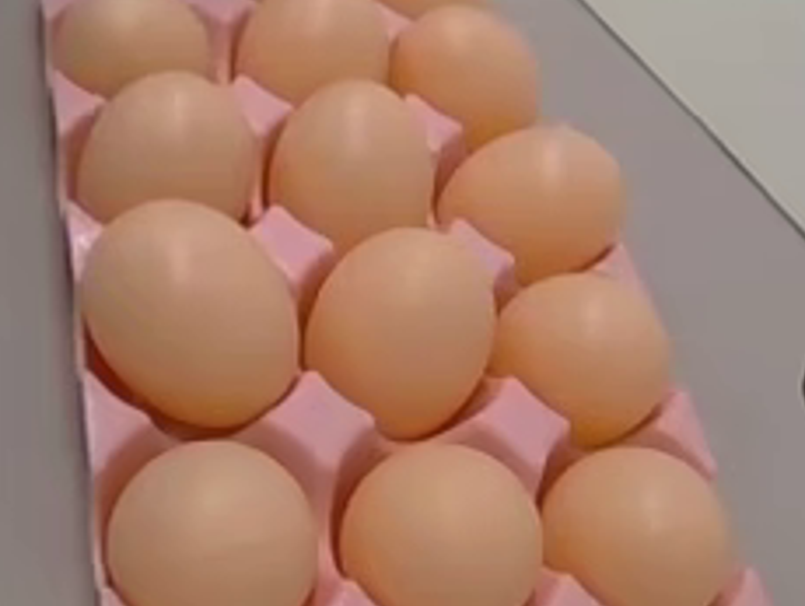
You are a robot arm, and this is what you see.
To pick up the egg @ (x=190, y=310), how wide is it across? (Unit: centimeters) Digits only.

4.7

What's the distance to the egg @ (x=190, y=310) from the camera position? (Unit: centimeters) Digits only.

26.9

